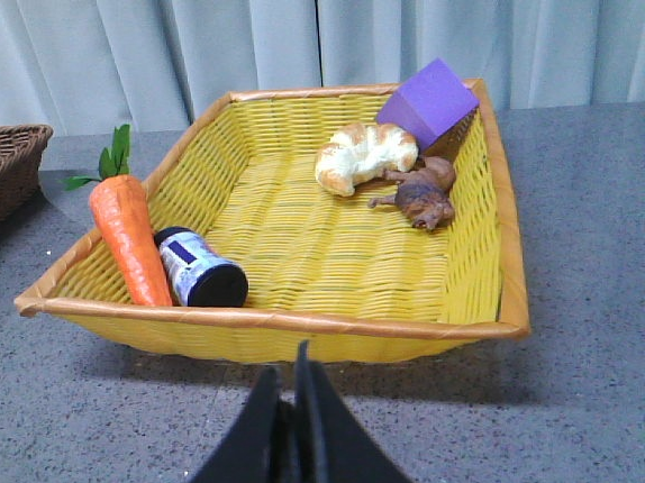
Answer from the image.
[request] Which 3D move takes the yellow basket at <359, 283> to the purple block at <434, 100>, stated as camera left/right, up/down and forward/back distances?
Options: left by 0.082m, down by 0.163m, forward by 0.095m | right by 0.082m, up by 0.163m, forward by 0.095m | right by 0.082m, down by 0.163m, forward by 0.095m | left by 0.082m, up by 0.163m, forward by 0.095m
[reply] right by 0.082m, up by 0.163m, forward by 0.095m
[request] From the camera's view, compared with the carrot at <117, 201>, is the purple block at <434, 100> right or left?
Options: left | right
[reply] right
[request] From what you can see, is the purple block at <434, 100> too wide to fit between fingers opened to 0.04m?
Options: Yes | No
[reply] Yes
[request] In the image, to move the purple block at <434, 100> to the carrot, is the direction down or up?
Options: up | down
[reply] down
